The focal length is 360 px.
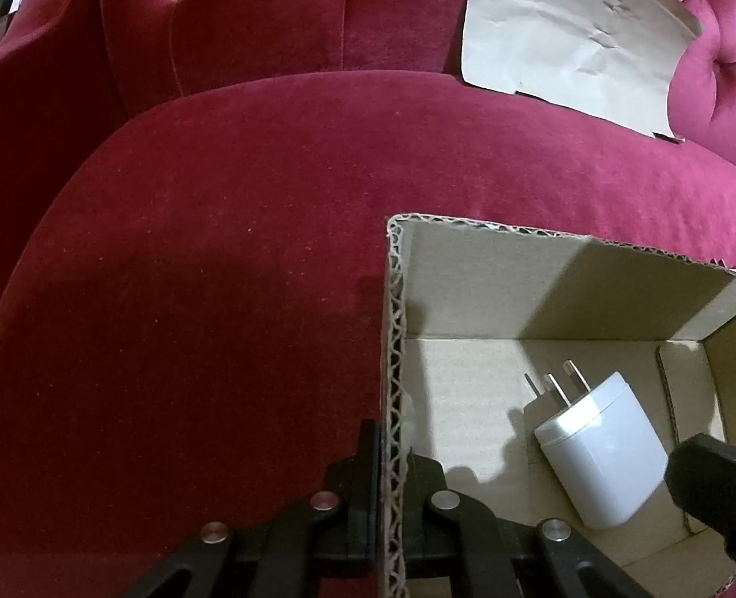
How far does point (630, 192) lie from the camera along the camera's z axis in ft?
0.707

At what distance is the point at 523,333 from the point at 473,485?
0.068 meters

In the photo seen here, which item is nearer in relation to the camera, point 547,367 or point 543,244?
point 543,244

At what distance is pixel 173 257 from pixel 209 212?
35 millimetres

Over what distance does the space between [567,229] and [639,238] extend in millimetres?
65

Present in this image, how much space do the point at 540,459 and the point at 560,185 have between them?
18.1cm

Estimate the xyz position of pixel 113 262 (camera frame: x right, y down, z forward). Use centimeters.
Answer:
(-15.4, -2.7, 17.4)

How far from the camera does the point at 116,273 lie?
0.169 metres

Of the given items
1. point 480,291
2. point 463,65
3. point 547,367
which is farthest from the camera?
point 463,65

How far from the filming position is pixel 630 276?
0.346 feet

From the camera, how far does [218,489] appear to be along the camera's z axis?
0.112 meters

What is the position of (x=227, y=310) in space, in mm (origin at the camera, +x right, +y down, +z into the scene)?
(-65, 4, 154)

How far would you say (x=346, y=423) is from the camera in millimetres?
128

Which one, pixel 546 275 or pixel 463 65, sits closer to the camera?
pixel 546 275

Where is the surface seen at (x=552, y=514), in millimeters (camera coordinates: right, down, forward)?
(73, 82, 105)

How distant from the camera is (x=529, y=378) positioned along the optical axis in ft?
0.448

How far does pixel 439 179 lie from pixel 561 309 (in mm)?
115

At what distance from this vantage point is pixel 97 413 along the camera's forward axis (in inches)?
4.94

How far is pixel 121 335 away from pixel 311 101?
0.758ft

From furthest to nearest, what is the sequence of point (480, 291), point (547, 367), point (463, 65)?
point (463, 65), point (547, 367), point (480, 291)

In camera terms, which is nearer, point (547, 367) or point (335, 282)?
point (547, 367)

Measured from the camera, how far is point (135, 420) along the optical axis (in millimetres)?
125

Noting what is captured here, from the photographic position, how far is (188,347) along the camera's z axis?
0.145 metres
